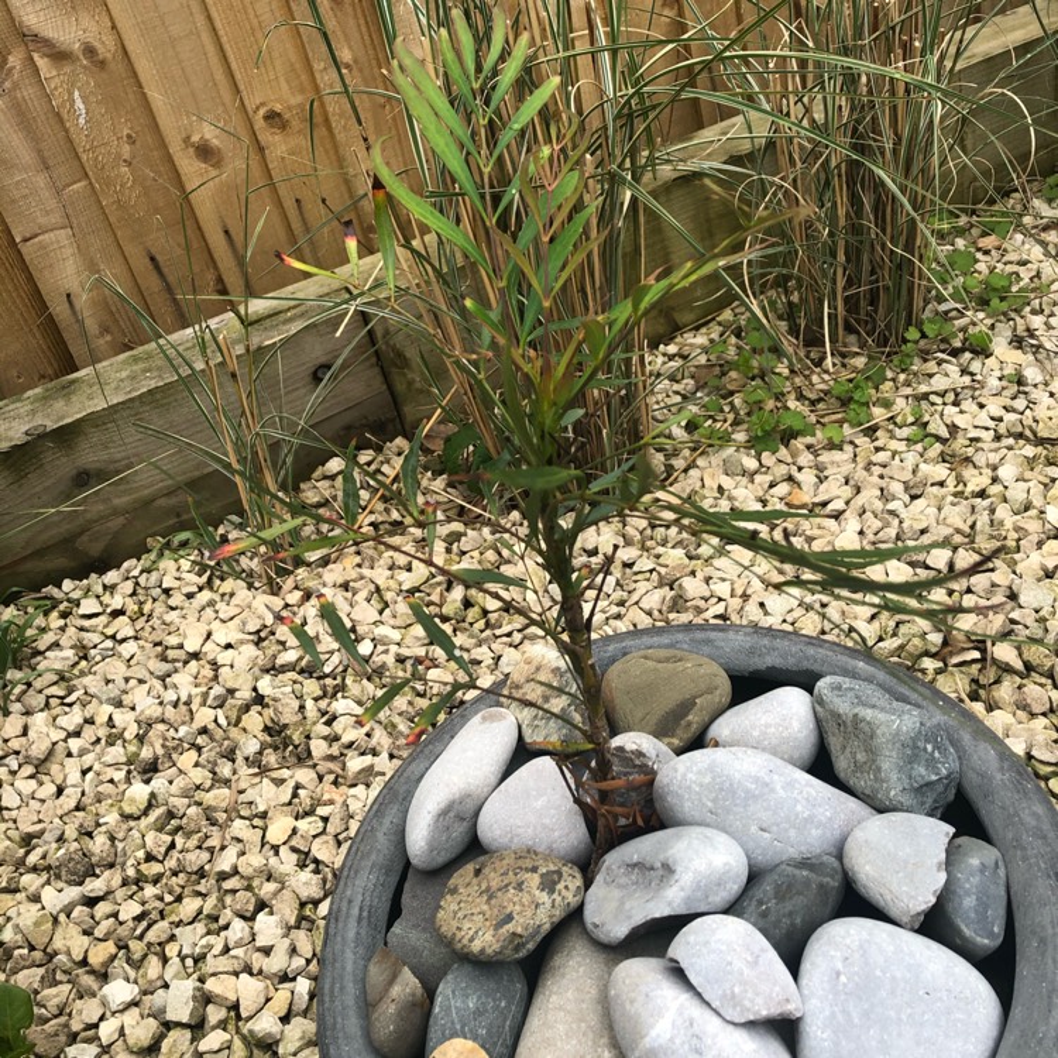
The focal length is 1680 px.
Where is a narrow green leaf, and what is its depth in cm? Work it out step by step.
Position in the image: (438, 133)
Edges: (395, 65), (480, 208)
Size in pixels = √((480 - 395)² + (208 - 65)²) = 166 px
True size ≈ 8.0 cm
Distance = focal length · true size / size in pixels = 1680 · 8.0 / 166 = 81.0 cm
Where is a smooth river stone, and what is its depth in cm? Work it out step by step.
Position in the image: (756, 803)
Edges: (658, 777), (852, 828)
Size in pixels = √((852 - 658)² + (828 - 777)²) = 201 px
True size ≈ 12.7 cm
Distance = focal length · true size / size in pixels = 1680 · 12.7 / 201 = 106.1 cm
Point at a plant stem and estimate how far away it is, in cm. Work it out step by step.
Position in the image: (584, 677)
Edges: (553, 508), (593, 875)
Size in pixels = √((593 - 553)² + (875 - 508)²) = 369 px
True size ≈ 22.3 cm
Distance = focal length · true size / size in pixels = 1680 · 22.3 / 369 = 101.5 cm
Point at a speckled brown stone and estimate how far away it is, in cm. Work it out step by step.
Position in the image: (507, 903)
Edges: (439, 933), (580, 873)
Size in pixels = √((580 - 439)² + (933 - 873)²) = 153 px
True size ≈ 9.4 cm
Distance = focal length · true size / size in pixels = 1680 · 9.4 / 153 = 103.2 cm
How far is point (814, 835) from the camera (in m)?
1.052
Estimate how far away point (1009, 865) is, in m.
0.988
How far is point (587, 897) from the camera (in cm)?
104.2
